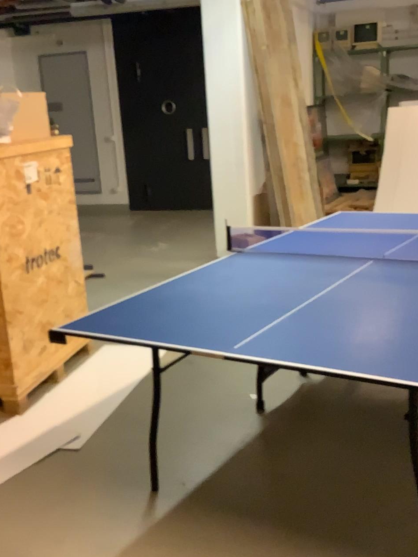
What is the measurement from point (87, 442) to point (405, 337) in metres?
1.73

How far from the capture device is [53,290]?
13.4ft

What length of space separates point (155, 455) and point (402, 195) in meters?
2.80

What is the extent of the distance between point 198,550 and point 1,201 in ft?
6.54

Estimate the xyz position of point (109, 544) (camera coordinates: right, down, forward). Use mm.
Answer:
(-352, 945, 2524)

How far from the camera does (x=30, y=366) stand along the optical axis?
3885 millimetres

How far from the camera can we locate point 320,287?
2.83m

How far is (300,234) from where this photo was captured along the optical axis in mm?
3704

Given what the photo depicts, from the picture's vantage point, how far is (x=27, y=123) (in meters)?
3.94

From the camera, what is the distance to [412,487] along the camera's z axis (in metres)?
2.65

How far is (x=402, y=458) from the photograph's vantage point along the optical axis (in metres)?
2.97

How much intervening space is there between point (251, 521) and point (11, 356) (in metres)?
1.67

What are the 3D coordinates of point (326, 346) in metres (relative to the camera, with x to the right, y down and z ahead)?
(0.37, 0.21, 2.19)

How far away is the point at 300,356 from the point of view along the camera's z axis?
6.91ft

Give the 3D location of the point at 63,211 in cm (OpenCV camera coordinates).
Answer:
(-86, -40, 419)

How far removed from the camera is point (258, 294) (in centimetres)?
280

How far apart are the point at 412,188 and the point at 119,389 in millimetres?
2538
